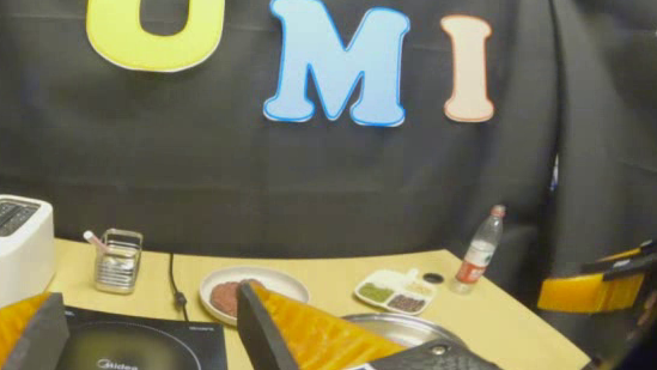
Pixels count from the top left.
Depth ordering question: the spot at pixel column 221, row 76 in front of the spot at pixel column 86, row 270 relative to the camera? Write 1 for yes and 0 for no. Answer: 0
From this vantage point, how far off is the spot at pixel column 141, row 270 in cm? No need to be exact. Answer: Roughly 73 centimetres
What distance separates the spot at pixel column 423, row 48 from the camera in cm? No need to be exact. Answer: Roughly 97 centimetres
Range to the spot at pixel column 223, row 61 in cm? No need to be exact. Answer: Roughly 78 centimetres
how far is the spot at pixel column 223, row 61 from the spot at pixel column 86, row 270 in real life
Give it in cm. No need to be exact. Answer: Roughly 60 centimetres
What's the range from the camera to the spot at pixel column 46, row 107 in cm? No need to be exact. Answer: Roughly 64 centimetres
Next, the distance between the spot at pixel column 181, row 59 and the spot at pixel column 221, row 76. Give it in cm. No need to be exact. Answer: Roughly 10 centimetres
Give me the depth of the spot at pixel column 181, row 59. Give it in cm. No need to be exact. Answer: Roughly 73 centimetres
